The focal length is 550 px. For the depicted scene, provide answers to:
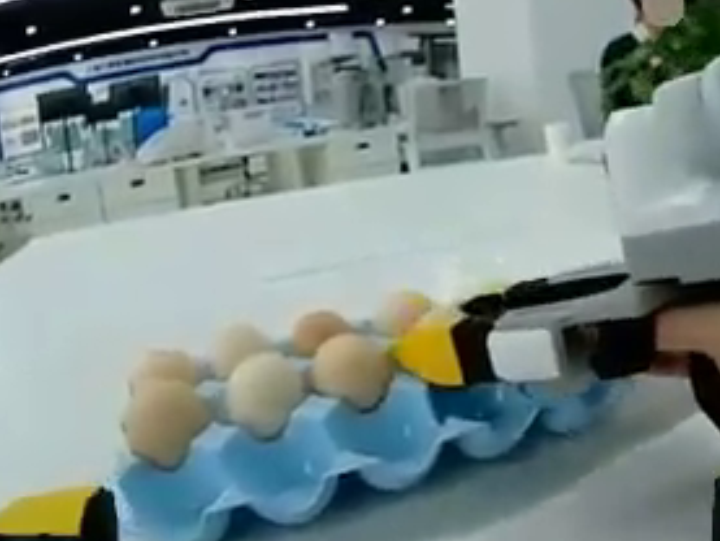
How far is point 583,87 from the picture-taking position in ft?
6.027

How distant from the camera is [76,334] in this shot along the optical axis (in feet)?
1.609

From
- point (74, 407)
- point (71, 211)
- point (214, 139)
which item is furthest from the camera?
point (214, 139)

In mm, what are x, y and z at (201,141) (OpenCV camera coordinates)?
(-942, -742, 3095)

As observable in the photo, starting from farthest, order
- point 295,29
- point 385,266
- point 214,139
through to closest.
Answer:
point 295,29
point 214,139
point 385,266

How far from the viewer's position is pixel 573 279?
25.2 cm

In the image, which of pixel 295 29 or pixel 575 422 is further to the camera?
pixel 295 29

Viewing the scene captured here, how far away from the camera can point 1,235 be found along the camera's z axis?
3313 mm

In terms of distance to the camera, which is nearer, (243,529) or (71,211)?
(243,529)

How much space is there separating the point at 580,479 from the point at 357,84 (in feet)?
11.956

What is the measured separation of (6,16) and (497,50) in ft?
17.894

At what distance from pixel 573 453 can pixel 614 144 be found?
0.497 ft

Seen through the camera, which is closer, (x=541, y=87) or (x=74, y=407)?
(x=74, y=407)

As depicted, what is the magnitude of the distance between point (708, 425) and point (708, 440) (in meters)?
0.015

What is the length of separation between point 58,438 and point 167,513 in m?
0.154

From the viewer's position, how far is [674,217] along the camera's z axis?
0.538ft

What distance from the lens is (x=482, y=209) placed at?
0.798m

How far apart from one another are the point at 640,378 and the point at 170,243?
2.345ft

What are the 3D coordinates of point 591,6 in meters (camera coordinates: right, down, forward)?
(1.599, -1.837, 3.293)

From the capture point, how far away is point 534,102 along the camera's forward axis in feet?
11.211

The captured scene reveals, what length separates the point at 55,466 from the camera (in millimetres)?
281

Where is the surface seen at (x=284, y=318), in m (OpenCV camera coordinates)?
(-0.067, 0.043, 0.483)

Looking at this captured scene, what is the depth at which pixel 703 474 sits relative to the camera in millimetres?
207
